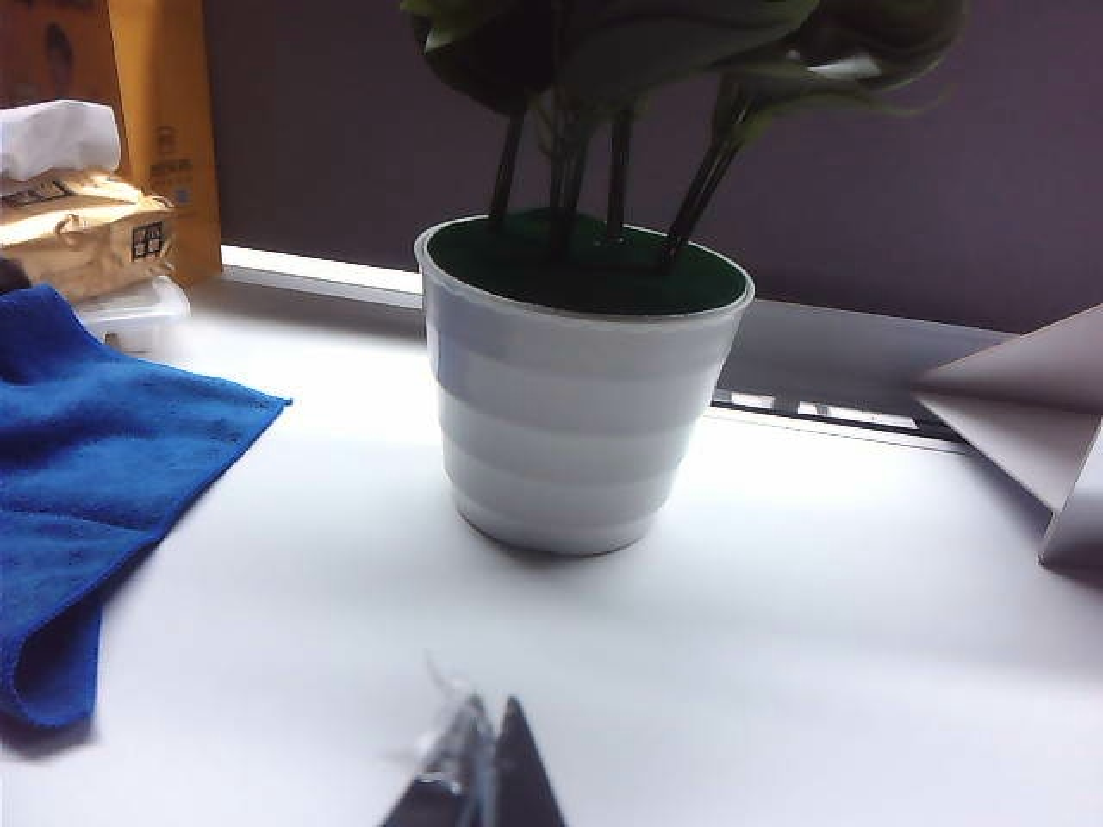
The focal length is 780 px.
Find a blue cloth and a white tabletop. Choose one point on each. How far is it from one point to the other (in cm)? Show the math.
Blue cloth: pixel (104, 485), depth ≈ 38.7 cm
White tabletop: pixel (828, 655), depth ≈ 34.7 cm
Difference across the image ≈ 35.0 cm
Depth difference = 38.7 - 34.7 = 4.0 cm
Total distance = √(difference across the image² + depth difference²) = √(35.0² + 4.0²) = 35.2 cm
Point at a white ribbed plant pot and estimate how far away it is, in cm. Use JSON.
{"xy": [578, 405], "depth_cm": 33.3}
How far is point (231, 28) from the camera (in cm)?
61.3
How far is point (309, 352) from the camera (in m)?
0.57
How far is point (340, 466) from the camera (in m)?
0.44
